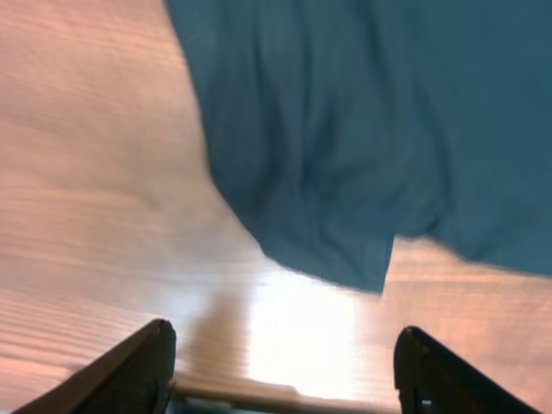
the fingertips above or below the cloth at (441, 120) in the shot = Below.
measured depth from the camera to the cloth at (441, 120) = 0.37 meters.
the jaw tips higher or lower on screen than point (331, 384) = Higher.
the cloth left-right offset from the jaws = Right by 0.15 meters.
